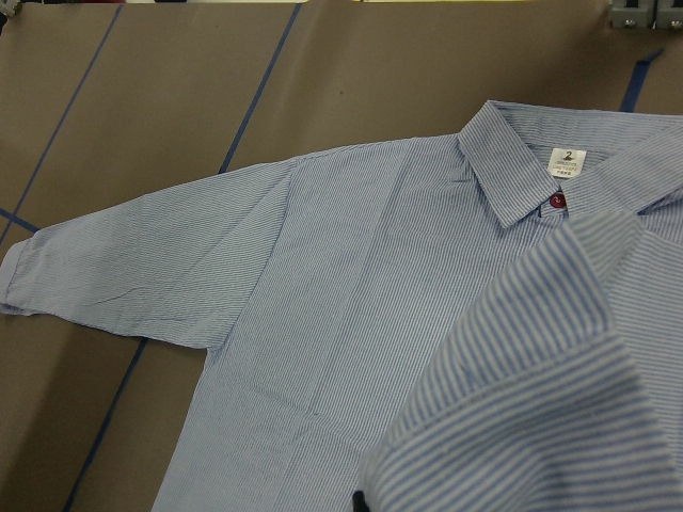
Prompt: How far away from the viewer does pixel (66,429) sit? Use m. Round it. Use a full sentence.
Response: The estimated depth of pixel (66,429) from the camera is 0.58 m.

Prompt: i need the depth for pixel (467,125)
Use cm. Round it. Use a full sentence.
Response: From where the picture was taken, pixel (467,125) is about 45 cm away.

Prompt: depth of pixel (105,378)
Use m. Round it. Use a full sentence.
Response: Seen from the camera, pixel (105,378) lies at a depth of 0.57 m.

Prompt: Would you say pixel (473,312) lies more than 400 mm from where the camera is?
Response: No.

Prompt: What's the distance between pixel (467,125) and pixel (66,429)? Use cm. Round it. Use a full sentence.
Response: distance from pixel (467,125) to pixel (66,429) is roughly 56 cm

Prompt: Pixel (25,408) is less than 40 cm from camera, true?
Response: No.

